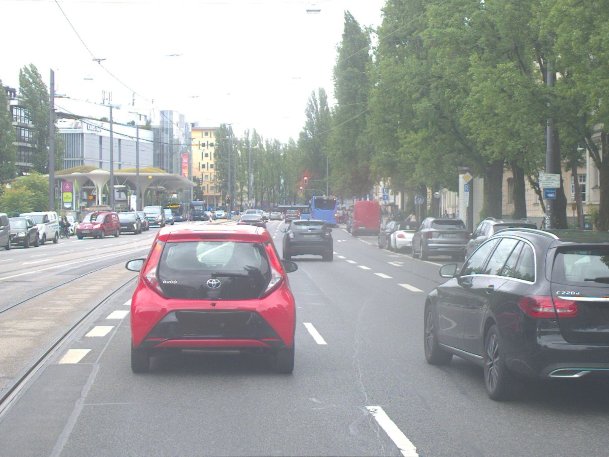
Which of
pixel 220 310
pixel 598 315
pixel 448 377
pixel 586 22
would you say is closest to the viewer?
pixel 598 315

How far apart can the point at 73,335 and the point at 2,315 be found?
12.2ft

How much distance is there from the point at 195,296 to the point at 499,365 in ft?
9.33

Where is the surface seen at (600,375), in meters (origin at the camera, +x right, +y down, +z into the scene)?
(2.21, 1.09, 9.75)

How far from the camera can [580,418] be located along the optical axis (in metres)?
9.82

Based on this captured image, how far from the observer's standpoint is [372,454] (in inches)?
340

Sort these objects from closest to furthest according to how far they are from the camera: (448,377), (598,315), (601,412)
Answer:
(598,315) → (601,412) → (448,377)

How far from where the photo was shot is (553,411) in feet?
35.3

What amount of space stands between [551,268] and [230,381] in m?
3.50

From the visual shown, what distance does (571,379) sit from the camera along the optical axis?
32.2 ft

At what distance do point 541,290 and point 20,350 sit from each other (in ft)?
23.3

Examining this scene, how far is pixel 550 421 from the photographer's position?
33.4ft

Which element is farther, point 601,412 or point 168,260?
point 168,260

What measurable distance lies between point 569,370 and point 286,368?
11.3 feet

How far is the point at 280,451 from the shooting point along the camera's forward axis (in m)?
8.71

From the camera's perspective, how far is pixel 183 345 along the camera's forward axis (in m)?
11.8

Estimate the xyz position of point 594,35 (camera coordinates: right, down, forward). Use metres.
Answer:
(8.47, -5.60, 38.06)

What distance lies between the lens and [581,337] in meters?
9.69

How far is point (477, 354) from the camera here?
40.1ft

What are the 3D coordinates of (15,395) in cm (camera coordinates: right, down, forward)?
(-250, 143, 1126)

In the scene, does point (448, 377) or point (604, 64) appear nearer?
point (448, 377)

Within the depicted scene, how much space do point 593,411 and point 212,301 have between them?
3.50 meters

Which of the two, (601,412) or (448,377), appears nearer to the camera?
(601,412)
